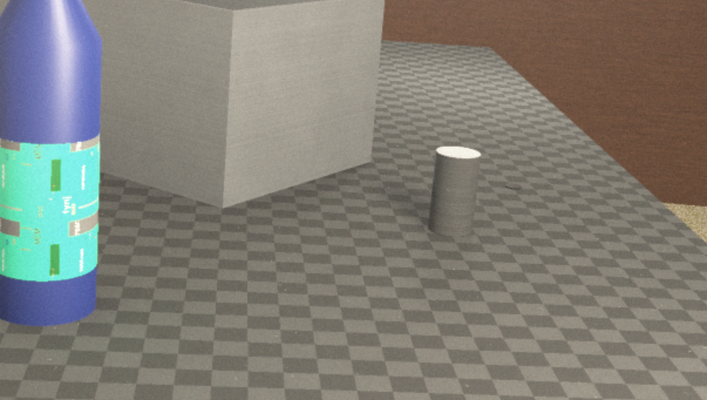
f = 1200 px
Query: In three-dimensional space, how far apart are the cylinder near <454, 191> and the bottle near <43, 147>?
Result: 0.49 meters
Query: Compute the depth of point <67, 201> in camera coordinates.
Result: 0.97 meters
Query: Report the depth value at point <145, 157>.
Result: 1.39 meters
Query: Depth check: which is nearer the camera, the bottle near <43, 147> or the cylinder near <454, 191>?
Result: the bottle
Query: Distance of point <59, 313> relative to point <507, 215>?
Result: 0.59 meters
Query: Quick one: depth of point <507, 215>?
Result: 1.40 meters
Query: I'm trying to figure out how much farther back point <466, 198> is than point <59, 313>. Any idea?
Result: 0.30 meters
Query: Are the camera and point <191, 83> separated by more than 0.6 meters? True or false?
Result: true
